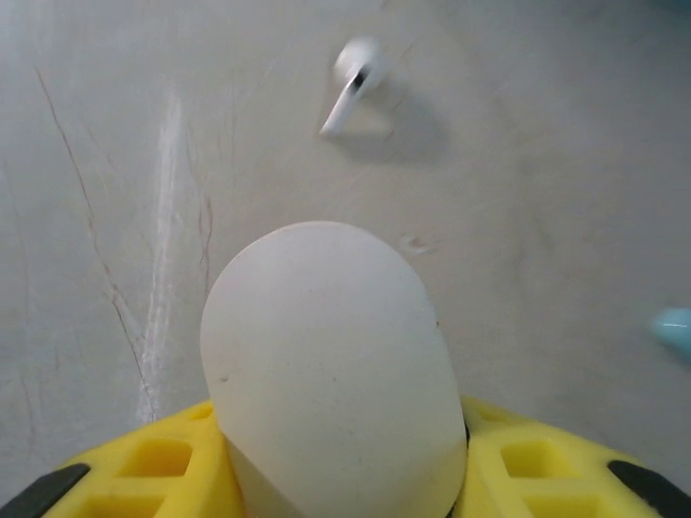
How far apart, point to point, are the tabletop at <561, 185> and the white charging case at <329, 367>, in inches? 4.8
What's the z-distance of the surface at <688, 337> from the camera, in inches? 5.2
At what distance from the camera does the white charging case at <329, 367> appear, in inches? 2.6
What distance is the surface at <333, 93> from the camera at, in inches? 5.8
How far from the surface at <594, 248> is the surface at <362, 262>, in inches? 4.6
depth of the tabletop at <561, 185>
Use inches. 5.8
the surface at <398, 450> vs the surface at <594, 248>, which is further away surface at <594, 248>
